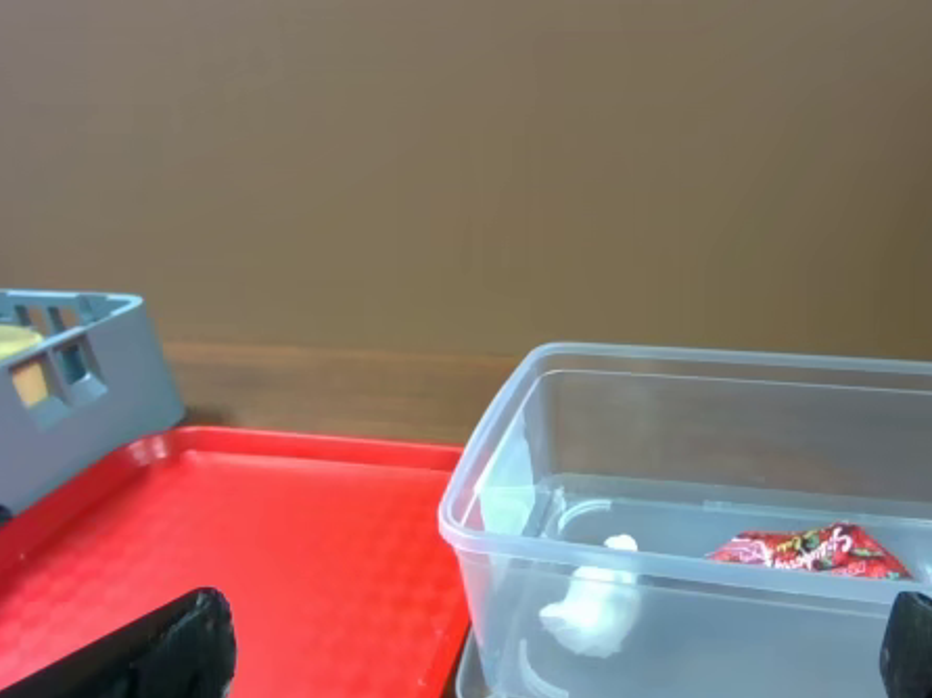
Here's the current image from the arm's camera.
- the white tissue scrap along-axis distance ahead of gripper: 4.9 inches
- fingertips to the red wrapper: 12.6 inches
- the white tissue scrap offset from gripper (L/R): right by 0.5 inches
